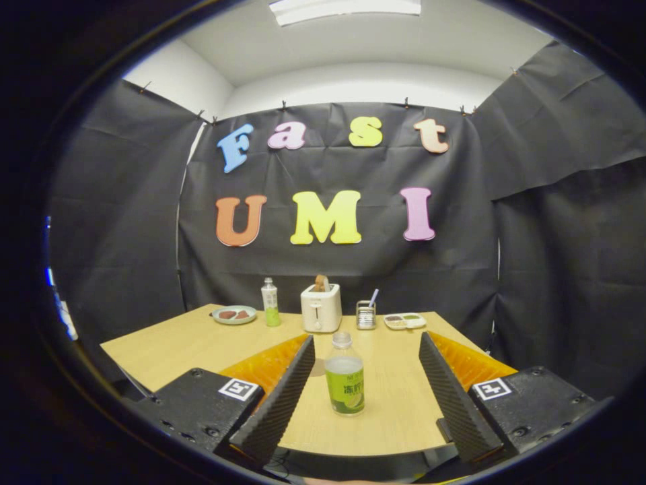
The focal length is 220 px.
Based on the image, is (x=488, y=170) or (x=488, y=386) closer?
(x=488, y=386)

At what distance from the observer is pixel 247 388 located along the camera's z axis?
0.068m

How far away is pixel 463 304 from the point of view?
0.855 metres

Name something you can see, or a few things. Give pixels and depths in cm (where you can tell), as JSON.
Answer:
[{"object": "table", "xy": [202, 350]}, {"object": "bottle", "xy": [344, 374], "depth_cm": 24.1}]

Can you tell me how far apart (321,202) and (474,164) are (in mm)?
884

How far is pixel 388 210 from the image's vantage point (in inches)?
39.02

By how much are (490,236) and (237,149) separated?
61.76 inches

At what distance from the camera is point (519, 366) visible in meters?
0.522

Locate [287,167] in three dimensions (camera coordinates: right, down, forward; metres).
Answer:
(-0.207, -0.459, 1.101)

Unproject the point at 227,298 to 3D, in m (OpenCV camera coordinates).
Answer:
(-0.525, 0.330, 1.045)

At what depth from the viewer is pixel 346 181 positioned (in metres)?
1.050

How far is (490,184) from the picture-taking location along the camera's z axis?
2.797 feet

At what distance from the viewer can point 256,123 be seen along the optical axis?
46.86 inches

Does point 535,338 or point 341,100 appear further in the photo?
point 341,100

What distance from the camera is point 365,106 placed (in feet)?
3.546

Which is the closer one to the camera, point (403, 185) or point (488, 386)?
point (488, 386)

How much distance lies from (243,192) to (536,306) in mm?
1597

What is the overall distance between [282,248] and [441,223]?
2.595ft
